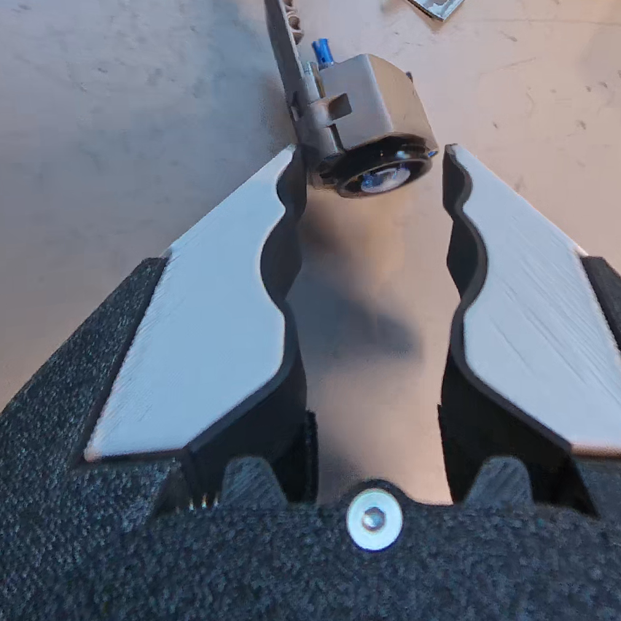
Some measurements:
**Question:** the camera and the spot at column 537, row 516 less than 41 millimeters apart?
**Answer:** No

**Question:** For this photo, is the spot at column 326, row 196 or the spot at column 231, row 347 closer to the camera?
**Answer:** The spot at column 231, row 347

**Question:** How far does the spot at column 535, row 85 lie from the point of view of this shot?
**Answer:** 181 millimeters

